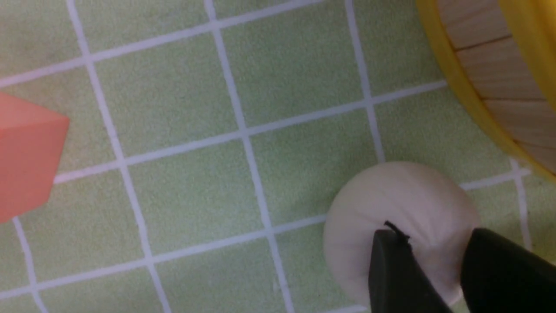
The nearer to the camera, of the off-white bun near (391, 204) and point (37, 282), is the off-white bun near (391, 204).
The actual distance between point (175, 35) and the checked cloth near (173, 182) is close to 55 mm.
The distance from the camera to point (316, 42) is 145 mm.
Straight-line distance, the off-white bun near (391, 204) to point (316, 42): 65 mm.
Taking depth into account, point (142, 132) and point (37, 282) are 77 mm apart.
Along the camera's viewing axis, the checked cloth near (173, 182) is 154 mm out.
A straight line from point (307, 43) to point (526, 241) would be 114 mm long.
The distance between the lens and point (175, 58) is 147 mm.
